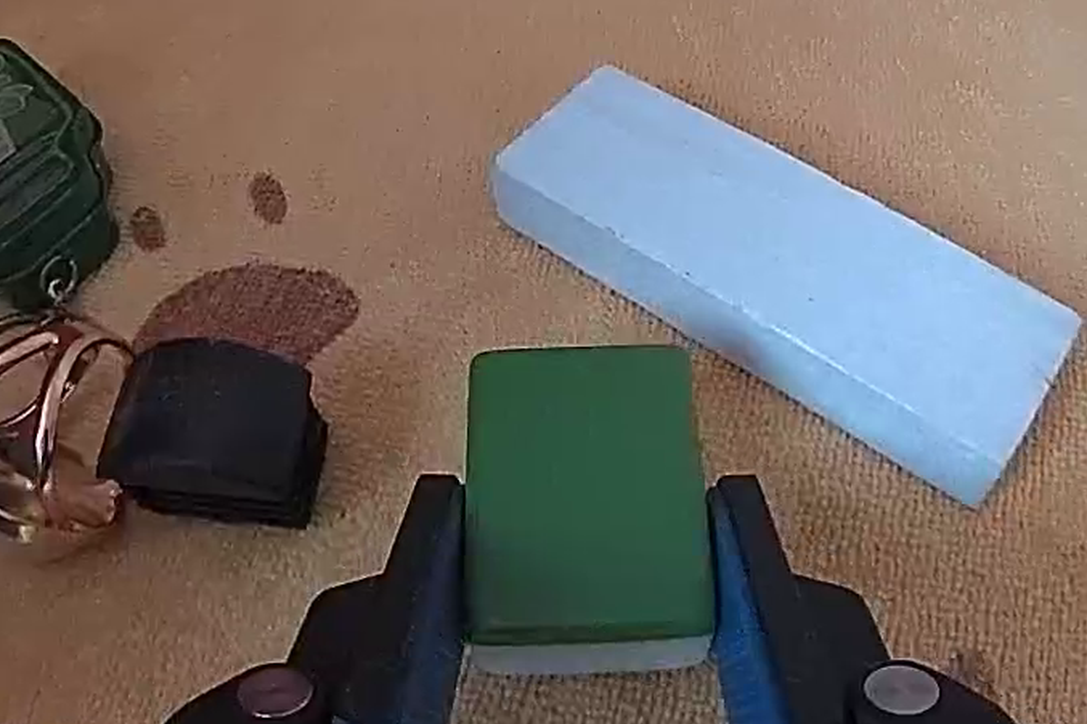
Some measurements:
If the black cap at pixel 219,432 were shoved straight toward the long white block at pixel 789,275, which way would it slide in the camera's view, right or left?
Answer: right
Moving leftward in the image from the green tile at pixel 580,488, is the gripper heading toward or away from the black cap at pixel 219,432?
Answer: toward
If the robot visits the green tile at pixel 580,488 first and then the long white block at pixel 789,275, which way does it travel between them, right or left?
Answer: right
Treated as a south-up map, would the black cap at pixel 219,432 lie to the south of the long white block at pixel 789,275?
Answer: no
